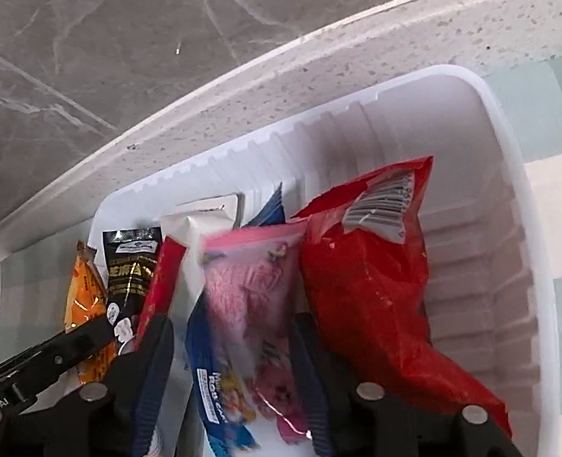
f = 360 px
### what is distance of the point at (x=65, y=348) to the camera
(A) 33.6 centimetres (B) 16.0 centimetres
(B)

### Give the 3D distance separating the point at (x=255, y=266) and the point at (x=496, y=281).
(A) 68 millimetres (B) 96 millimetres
(B)

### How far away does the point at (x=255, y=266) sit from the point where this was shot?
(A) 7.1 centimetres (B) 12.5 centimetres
(B)

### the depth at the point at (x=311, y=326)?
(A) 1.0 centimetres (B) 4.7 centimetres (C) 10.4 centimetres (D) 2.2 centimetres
(C)

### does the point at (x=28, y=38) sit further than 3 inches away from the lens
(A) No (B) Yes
(B)

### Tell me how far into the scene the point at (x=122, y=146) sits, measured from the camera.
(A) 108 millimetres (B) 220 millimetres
(B)

